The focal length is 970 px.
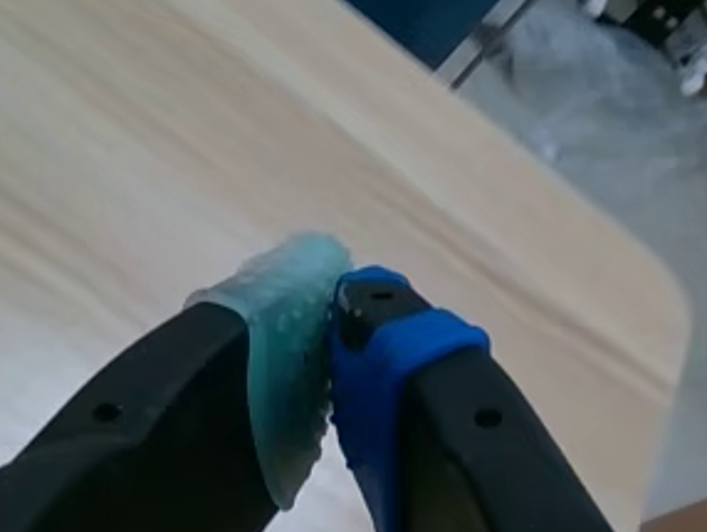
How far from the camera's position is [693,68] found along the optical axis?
1731mm

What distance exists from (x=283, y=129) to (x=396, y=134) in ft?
0.206

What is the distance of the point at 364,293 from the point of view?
120 millimetres

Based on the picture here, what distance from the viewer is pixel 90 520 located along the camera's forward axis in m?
0.080

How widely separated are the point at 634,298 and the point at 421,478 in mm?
437

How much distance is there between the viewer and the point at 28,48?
408 millimetres

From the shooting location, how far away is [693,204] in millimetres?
1775

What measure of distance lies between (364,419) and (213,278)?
0.295 m

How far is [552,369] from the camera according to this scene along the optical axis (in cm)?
46.0

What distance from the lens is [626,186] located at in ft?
5.597

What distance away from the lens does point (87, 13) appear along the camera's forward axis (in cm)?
43.0

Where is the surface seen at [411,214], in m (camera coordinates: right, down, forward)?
(0.028, -0.025, 0.464)

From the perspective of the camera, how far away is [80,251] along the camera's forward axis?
0.378 metres

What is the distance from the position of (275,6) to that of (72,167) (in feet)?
0.482

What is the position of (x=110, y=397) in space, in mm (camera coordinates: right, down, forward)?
(-23, 12, 93)

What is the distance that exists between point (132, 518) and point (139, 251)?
31.2 centimetres

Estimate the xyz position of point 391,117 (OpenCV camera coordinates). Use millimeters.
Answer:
(20, -74, 486)

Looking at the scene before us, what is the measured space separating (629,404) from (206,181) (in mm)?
233
